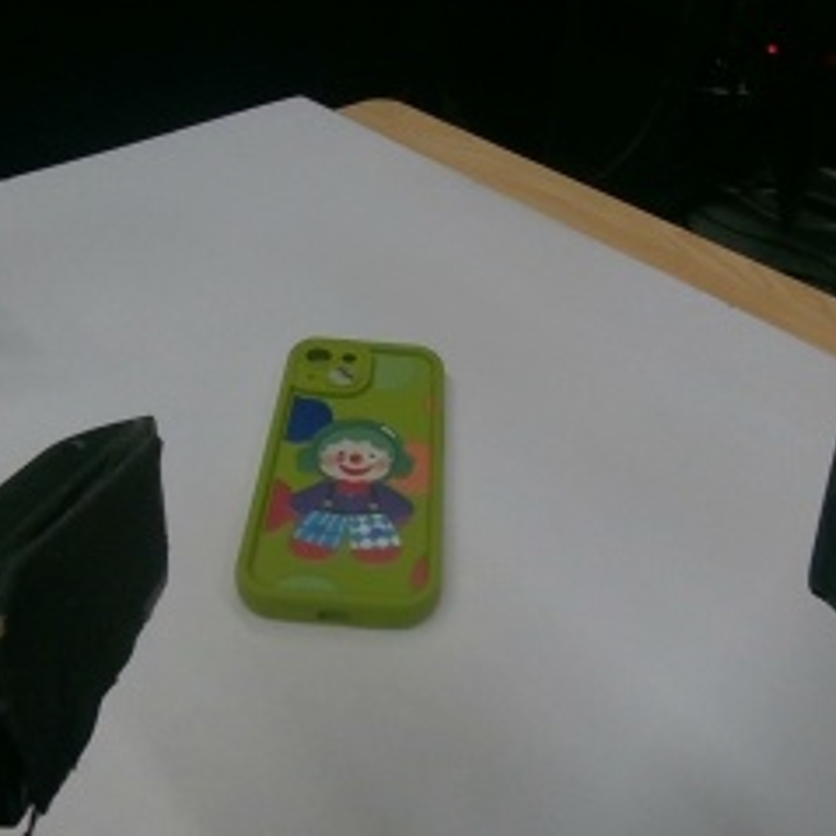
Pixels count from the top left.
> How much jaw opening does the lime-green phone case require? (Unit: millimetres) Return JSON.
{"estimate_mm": 72}
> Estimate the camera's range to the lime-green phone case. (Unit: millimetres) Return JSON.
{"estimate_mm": 282}
